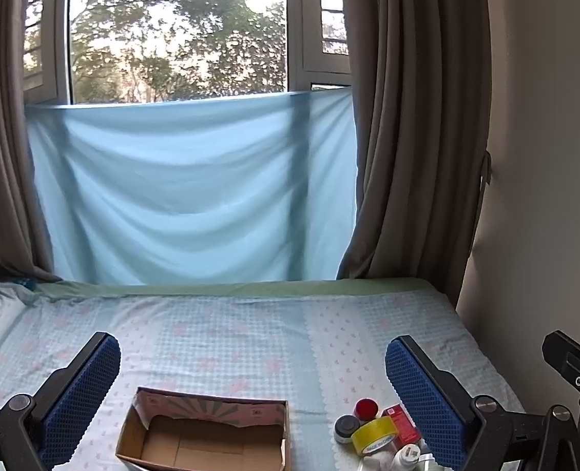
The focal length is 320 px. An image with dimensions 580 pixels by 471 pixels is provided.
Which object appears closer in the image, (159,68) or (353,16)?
(353,16)

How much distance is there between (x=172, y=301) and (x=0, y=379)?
61.3cm

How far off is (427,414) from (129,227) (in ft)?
3.98

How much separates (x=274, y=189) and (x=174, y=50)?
0.62 metres

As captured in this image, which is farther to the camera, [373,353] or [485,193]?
[485,193]

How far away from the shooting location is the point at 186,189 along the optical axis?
107.2 centimetres

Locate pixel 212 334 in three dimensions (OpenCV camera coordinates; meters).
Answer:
(-0.210, 0.272, 0.819)

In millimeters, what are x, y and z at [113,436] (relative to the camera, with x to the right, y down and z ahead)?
(-368, 435, 498)

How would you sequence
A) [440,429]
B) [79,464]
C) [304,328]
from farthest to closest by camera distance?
[304,328], [79,464], [440,429]

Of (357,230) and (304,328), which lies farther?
(357,230)

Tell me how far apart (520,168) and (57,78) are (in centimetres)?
159.7

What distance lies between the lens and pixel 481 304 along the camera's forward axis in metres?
0.94

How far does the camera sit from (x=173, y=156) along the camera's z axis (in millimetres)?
1016

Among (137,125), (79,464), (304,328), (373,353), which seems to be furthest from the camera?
(137,125)

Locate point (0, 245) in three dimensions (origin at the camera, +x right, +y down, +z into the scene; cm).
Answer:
(-105.1, 2.4, 79.8)

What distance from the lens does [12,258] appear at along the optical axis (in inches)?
33.00

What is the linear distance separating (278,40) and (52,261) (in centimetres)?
125.0

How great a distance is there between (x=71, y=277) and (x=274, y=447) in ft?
3.77

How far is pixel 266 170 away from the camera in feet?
3.56

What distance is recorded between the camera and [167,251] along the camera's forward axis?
1.16m

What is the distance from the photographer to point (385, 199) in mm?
954

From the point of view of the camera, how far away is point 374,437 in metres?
0.49

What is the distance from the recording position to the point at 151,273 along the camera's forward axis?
1.19 metres
